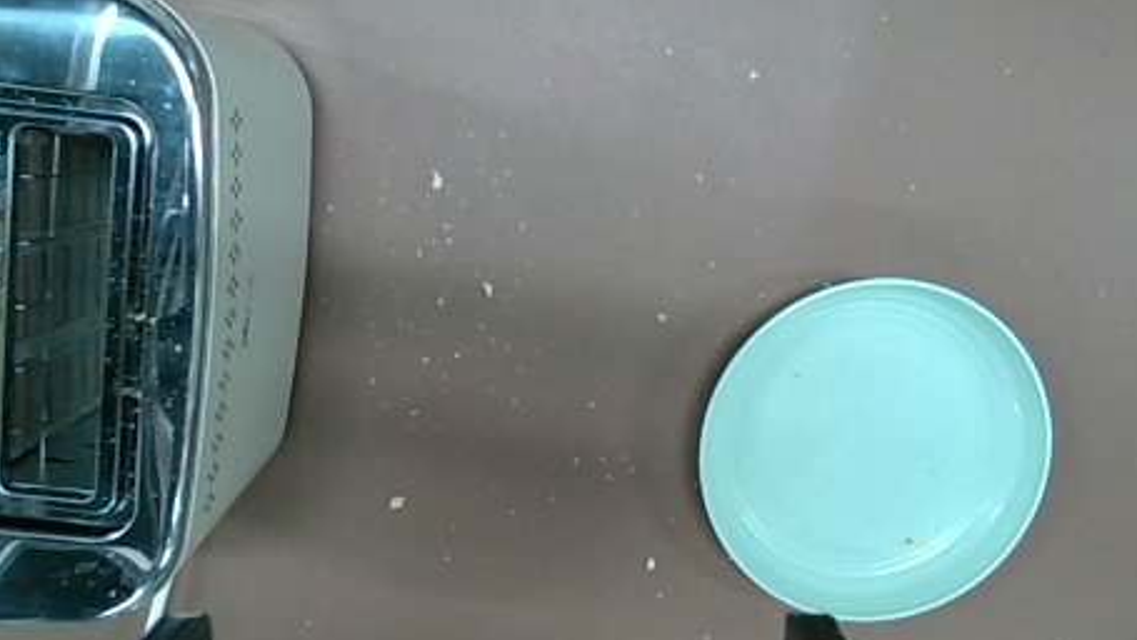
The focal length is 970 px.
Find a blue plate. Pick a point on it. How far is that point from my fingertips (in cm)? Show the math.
Where the fingertips would meet: at (502, 634), depth: about 16.4 cm
Blue plate: at (880, 438), depth: about 55.2 cm
Ahead = object depth - fingertip depth = 55.2 - 16.4 = 38.8 cm
Right of the fingertips: about 19.2 cm
Down from the fingertips: about 3.5 cm
Straight-line distance = sqrt(ahead^2 + right^2 + down^2) = sqrt(38.8^2 + 19.2^2 + 3.5^2) = 43.4 cm
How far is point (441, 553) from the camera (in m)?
0.561
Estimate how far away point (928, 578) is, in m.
0.561
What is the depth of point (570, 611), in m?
0.568
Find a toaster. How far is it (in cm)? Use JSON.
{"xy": [123, 131], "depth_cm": 34.2}
